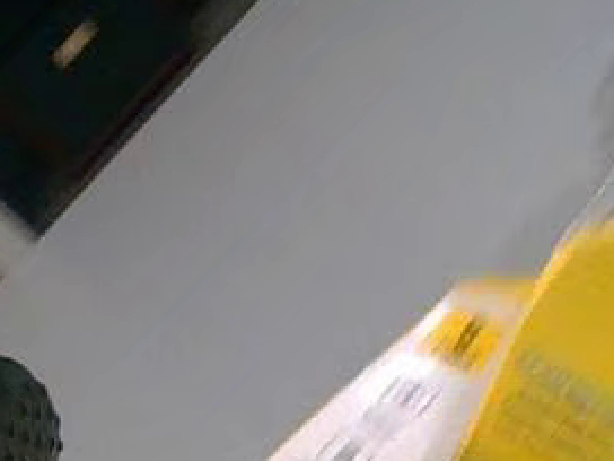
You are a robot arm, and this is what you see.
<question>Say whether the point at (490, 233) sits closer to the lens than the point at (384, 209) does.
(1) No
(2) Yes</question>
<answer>2</answer>
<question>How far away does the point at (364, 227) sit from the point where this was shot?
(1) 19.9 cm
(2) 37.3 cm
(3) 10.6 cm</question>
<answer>2</answer>
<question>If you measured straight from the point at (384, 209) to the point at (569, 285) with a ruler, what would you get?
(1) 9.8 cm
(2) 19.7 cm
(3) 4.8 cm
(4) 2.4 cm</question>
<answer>2</answer>
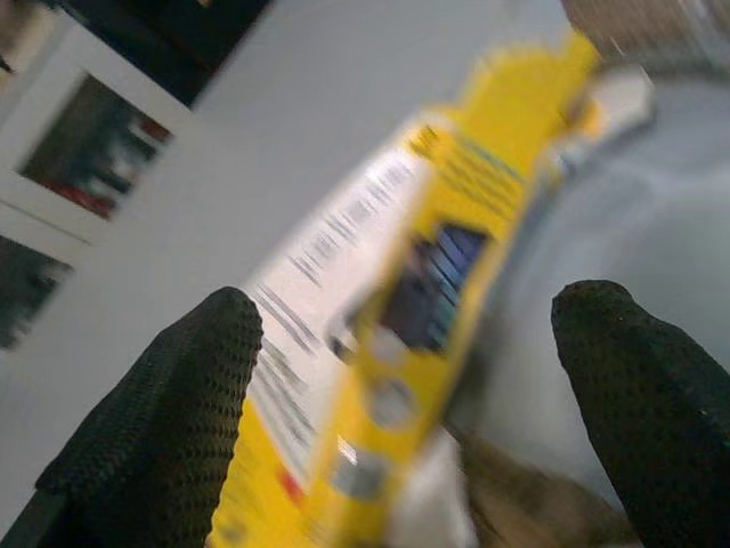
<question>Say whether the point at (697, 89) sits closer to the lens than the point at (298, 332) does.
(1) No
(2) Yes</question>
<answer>2</answer>
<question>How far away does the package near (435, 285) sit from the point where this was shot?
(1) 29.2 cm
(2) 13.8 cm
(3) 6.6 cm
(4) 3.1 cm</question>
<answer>2</answer>
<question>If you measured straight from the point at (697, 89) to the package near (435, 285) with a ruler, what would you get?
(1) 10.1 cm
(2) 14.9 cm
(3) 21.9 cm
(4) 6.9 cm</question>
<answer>1</answer>
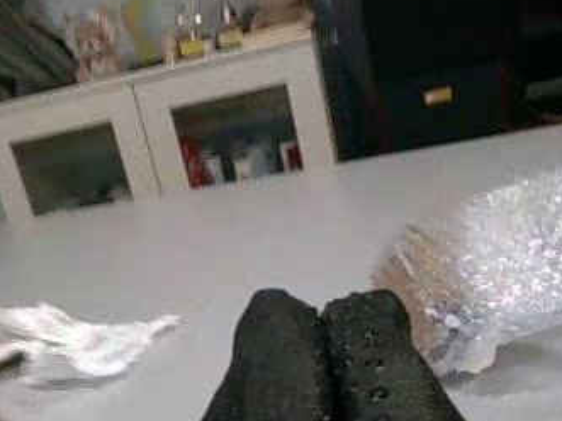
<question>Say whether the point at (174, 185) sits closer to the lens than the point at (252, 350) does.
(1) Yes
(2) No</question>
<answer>2</answer>
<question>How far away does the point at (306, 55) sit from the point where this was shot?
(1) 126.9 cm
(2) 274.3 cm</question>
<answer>1</answer>
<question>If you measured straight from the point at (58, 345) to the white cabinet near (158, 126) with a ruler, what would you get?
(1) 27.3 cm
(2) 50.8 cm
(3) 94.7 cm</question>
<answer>3</answer>
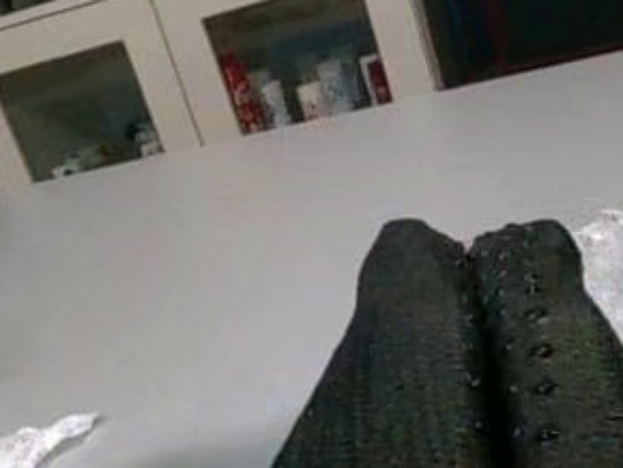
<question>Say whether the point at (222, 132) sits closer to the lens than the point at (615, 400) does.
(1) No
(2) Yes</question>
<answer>1</answer>
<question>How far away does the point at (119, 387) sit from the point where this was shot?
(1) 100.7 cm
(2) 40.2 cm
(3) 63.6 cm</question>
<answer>2</answer>
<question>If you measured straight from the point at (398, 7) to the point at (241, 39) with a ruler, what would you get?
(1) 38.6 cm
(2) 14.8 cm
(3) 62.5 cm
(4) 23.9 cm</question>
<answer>4</answer>
